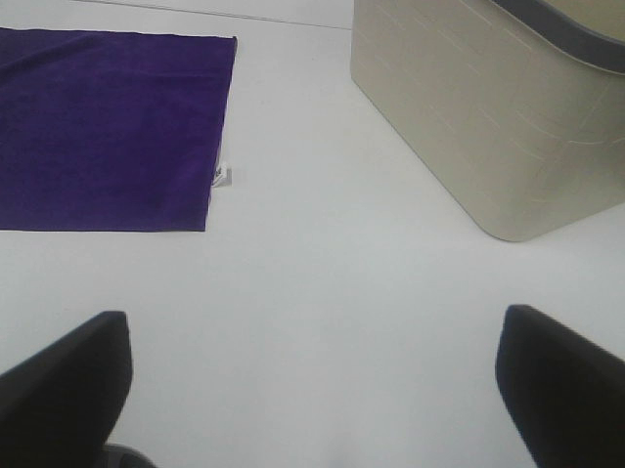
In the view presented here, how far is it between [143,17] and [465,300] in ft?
1.854

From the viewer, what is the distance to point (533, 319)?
0.108 m

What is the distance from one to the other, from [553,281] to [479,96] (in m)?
0.172

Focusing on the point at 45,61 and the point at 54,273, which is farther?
the point at 45,61

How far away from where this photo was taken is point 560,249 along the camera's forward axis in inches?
17.57

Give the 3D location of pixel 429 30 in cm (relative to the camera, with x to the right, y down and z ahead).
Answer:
(10.0, -17.3, 41.3)

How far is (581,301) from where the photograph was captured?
1.355ft

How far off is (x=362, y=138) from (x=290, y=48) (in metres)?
0.193

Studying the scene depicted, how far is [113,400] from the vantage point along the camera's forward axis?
111 millimetres

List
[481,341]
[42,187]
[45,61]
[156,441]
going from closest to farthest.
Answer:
[156,441], [481,341], [42,187], [45,61]

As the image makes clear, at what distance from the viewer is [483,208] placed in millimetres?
437

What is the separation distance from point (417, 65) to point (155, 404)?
0.358 m

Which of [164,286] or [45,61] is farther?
[45,61]

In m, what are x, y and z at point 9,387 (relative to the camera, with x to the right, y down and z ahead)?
(-0.051, 0.026, 0.084)

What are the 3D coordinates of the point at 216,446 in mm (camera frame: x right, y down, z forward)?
(-63, 140, 330)

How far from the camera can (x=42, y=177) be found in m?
0.464

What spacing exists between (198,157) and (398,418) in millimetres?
307

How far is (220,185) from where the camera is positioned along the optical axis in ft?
1.563

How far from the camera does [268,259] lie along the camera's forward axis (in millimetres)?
425

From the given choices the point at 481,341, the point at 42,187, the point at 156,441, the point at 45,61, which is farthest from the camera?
the point at 45,61

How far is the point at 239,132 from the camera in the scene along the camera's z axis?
526 mm

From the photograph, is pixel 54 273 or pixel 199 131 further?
pixel 199 131

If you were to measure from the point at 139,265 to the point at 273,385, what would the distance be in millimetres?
155
